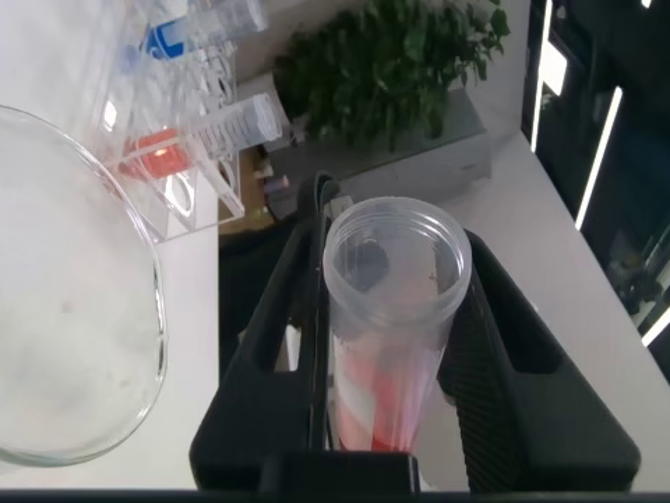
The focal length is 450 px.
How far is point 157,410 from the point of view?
0.288 metres

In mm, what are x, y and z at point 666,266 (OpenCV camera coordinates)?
(2738, 121, 3616)

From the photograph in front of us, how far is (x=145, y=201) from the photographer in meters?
0.336

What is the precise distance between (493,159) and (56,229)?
3990 mm

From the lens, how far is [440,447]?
9.283 feet

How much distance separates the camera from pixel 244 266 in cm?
70.3

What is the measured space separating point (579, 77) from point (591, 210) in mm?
1218

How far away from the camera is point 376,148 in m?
3.351

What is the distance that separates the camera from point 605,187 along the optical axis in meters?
3.771

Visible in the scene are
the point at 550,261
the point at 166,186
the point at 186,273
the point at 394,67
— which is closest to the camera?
the point at 166,186

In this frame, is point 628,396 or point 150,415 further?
point 628,396

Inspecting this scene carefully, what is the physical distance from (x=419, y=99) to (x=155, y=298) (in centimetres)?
290.5

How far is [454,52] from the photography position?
8.899 ft

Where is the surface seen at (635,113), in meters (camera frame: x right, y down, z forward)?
(2.172, -0.993, 3.180)

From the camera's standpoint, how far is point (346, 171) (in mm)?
3358

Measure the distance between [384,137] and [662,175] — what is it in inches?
80.69

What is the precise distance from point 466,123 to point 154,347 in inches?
135.40

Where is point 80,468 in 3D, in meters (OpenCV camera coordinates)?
(-0.122, 0.104, 0.219)

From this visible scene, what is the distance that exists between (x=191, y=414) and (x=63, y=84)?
0.239 metres

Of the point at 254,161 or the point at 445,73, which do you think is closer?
the point at 445,73

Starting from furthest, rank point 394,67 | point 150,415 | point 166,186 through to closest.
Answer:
point 394,67, point 166,186, point 150,415

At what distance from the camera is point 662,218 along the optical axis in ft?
11.073

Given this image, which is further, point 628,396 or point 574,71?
point 574,71
